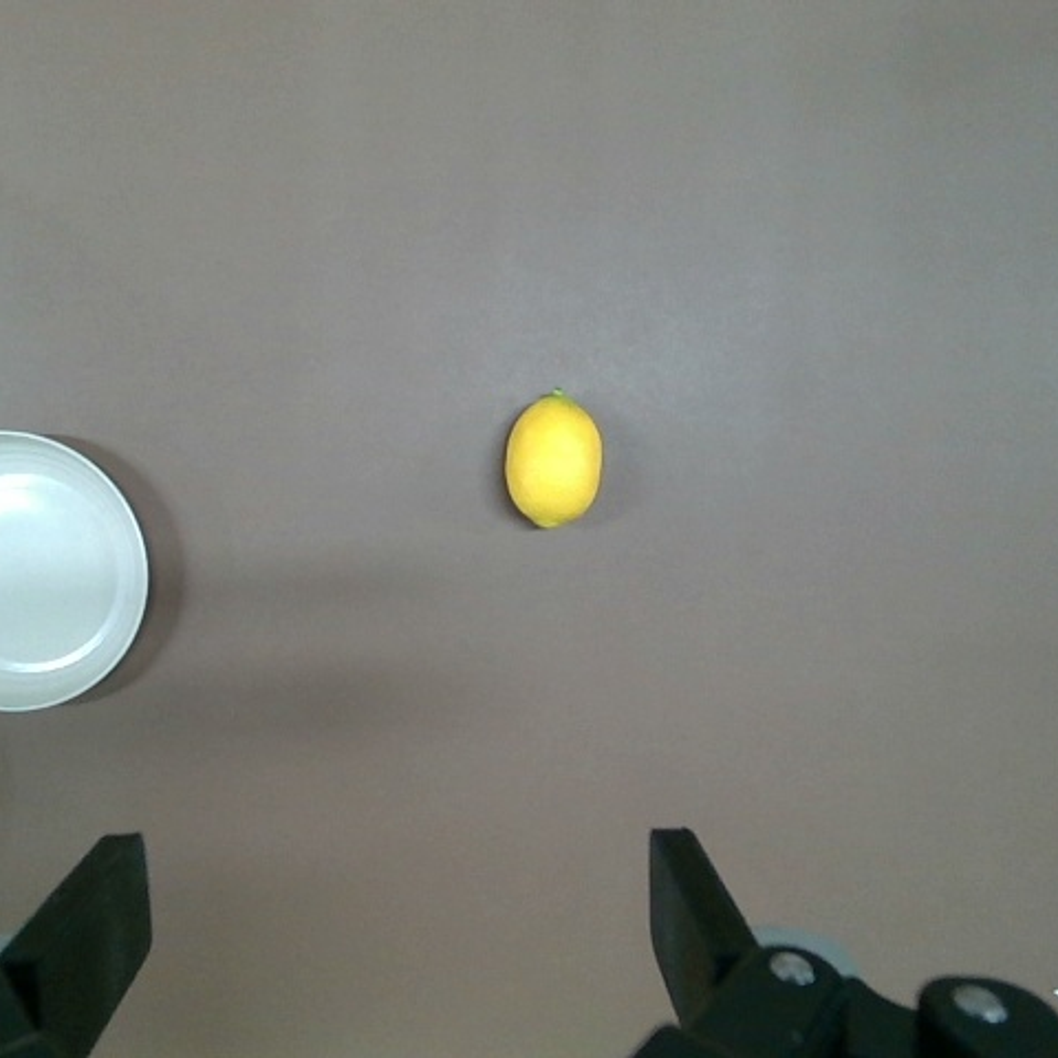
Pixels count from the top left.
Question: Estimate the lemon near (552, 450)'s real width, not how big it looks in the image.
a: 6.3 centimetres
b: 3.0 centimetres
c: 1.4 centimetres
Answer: a

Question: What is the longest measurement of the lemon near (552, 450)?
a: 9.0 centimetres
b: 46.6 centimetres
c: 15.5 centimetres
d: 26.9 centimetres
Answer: a

